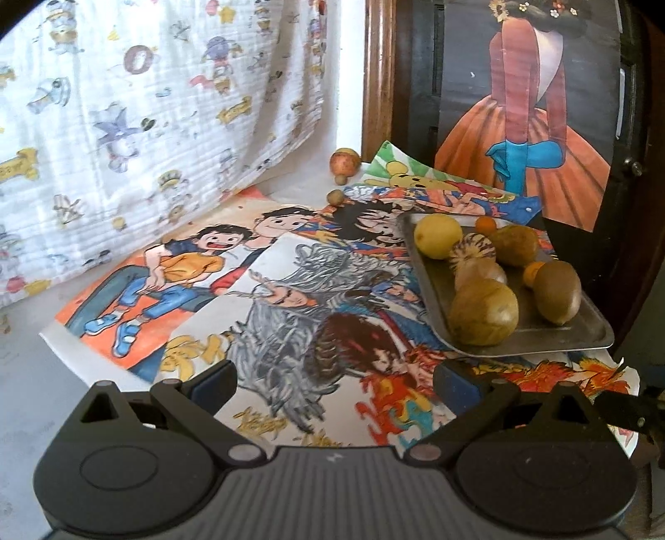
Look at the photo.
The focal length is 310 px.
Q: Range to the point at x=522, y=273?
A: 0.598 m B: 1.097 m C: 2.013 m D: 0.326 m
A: D
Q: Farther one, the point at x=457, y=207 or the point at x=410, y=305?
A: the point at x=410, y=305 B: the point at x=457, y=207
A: B
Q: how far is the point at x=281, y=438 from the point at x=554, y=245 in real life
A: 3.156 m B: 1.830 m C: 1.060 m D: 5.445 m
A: C
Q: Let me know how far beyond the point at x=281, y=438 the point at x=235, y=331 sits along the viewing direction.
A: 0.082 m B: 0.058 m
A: A
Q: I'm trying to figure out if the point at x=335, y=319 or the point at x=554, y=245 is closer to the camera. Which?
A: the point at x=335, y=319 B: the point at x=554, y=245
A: A
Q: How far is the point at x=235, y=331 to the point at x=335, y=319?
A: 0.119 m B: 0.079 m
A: B
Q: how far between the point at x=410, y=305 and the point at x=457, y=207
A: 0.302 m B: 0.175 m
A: A
